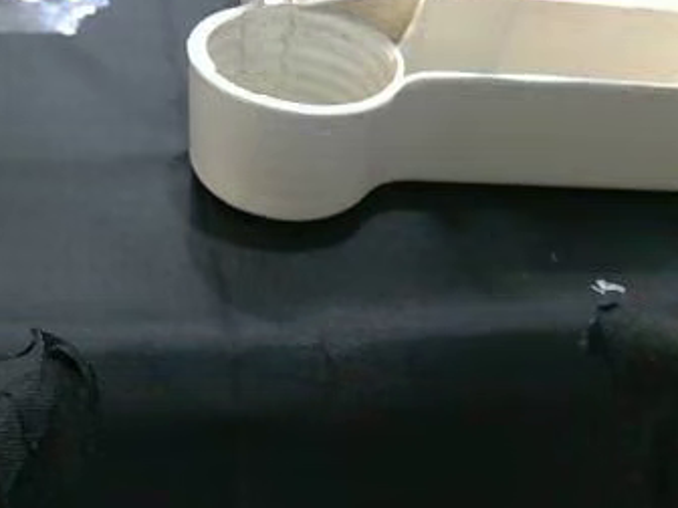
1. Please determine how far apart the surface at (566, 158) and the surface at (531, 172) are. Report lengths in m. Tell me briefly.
It comes to 0.010 meters.
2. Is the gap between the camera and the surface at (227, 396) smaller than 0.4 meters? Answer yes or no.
yes
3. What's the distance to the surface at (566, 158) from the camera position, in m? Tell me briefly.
0.245 meters, roughly.
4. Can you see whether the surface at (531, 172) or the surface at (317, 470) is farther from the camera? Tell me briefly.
The more distant is the surface at (531, 172).
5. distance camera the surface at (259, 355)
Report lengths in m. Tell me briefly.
Approximately 0.201 meters.
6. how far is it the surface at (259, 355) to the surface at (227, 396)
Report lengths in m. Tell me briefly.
Roughly 0.012 meters in a straight line.
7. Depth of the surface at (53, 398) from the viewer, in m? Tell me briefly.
The camera is 0.085 meters from the surface at (53, 398).
